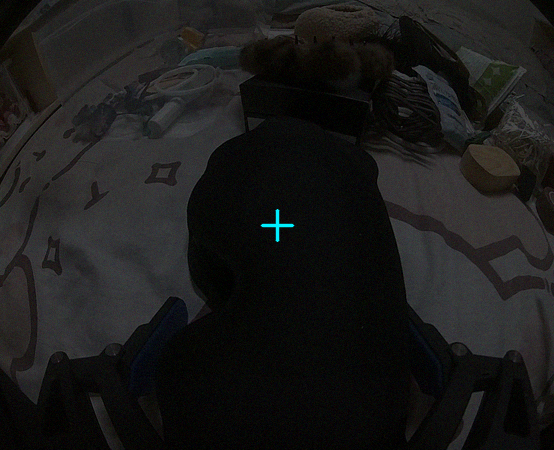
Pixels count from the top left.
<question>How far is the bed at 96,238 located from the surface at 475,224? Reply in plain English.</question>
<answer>0.254 metres</answer>
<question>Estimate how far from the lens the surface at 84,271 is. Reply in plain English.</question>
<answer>It's 0.102 metres away.</answer>
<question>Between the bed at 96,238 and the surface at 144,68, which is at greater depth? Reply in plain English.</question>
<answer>The surface at 144,68 sits farther back.</answer>
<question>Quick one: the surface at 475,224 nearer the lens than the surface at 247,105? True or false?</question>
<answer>True</answer>
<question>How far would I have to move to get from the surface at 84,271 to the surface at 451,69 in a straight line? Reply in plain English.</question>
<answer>The distance is about 0.385 metres.</answer>
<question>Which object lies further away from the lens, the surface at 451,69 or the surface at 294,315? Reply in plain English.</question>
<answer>the surface at 451,69</answer>
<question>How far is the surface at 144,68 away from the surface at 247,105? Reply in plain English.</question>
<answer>Approximately 0.351 metres.</answer>
